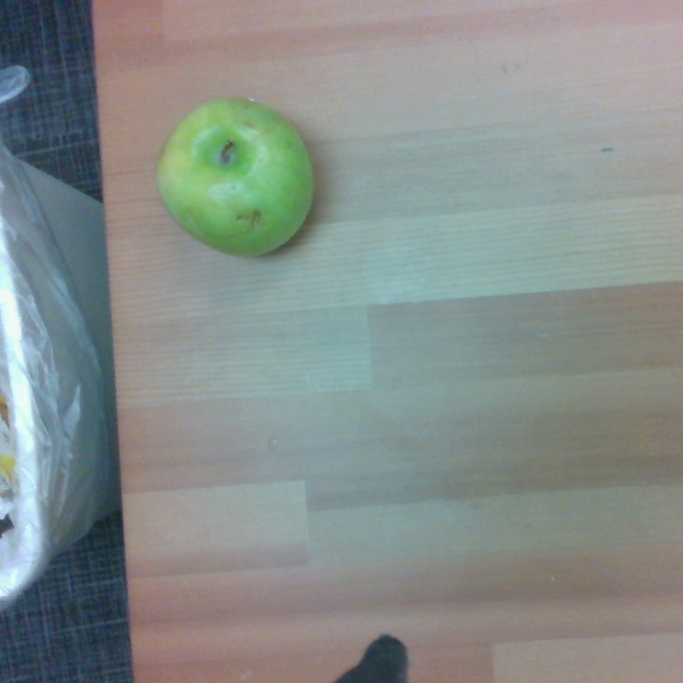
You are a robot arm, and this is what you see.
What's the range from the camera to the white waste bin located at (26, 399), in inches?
20.7 inches.
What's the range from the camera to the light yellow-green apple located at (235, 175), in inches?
15.2 inches.
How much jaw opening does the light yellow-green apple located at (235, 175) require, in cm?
7.1 centimetres.
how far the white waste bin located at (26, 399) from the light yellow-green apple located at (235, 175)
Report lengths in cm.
23.9 centimetres.
